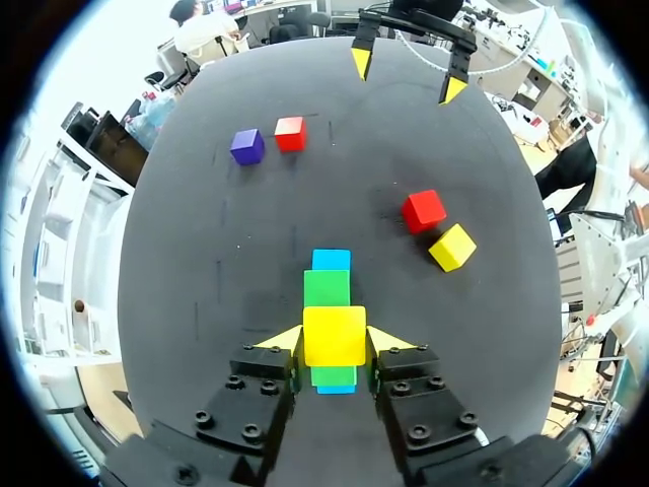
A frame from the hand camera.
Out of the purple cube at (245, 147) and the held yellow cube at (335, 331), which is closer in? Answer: the held yellow cube
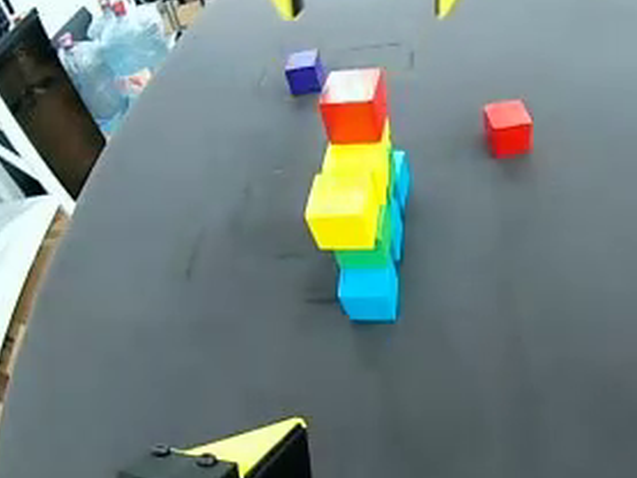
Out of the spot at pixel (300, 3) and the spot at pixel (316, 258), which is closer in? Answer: the spot at pixel (300, 3)
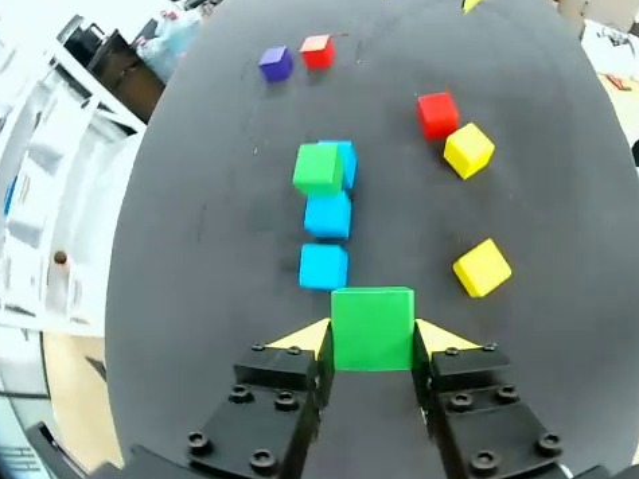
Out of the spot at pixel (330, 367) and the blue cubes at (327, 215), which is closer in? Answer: the spot at pixel (330, 367)
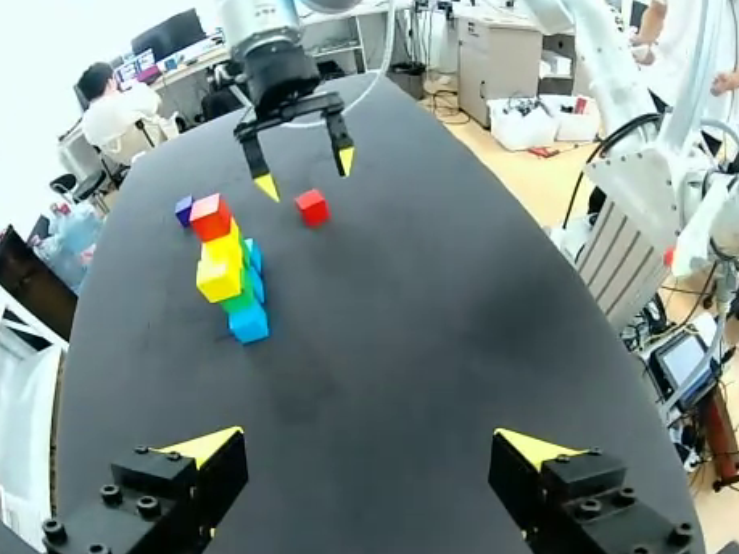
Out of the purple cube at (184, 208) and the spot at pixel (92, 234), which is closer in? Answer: the purple cube at (184, 208)
